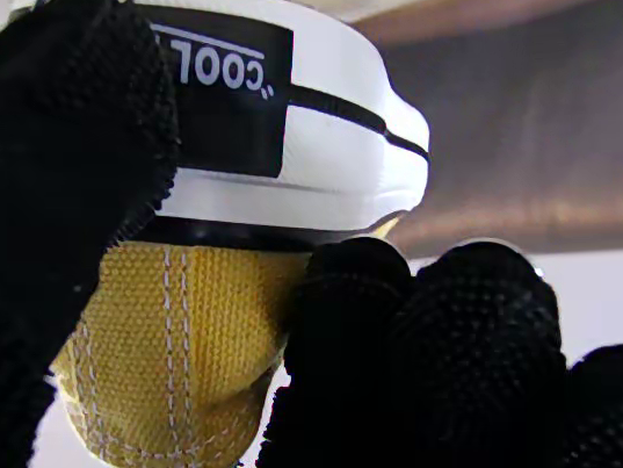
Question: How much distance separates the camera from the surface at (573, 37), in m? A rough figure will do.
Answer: Maybe 0.49 m.

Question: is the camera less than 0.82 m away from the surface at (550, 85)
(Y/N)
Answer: Y

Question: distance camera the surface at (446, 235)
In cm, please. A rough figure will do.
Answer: 55 cm from the camera.

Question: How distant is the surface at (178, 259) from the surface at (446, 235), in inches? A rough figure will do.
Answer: They're about 18 in apart.

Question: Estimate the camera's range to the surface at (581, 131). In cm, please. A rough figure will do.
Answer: The camera is 48 cm from the surface at (581, 131).

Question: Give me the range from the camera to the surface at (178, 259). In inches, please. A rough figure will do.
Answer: Looks like 4 in.

